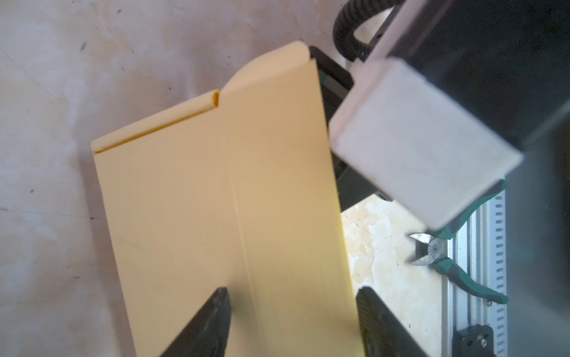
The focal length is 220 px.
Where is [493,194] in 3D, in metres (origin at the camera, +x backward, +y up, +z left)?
(-0.273, -0.019, -0.265)

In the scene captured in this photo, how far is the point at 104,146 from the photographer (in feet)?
0.42

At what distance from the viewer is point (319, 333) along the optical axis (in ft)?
0.28

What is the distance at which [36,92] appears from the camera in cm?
14.4

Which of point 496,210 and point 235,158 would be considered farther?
point 496,210

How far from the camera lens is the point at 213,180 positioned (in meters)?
0.10

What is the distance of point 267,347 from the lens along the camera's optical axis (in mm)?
96

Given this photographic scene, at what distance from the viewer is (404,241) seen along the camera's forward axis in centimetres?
25.3

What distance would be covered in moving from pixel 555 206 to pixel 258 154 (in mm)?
568

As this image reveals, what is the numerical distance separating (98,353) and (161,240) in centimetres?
10.7

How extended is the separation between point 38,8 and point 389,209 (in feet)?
1.04

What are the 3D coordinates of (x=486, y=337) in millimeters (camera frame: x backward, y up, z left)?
(-286, -196, -265)

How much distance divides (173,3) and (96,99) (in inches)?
3.40

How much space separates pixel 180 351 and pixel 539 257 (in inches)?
21.18

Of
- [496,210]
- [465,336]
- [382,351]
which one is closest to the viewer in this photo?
[382,351]

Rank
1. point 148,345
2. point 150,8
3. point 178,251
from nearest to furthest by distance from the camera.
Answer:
point 178,251 → point 148,345 → point 150,8

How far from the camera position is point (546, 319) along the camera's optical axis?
357 millimetres

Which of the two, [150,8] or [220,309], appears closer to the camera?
[220,309]

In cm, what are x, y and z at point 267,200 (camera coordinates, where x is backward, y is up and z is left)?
(-8.5, -0.8, 0.6)

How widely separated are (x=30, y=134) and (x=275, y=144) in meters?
0.17

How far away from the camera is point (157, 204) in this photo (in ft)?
0.38

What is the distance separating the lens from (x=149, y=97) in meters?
0.17

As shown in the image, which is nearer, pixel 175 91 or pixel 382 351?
pixel 382 351
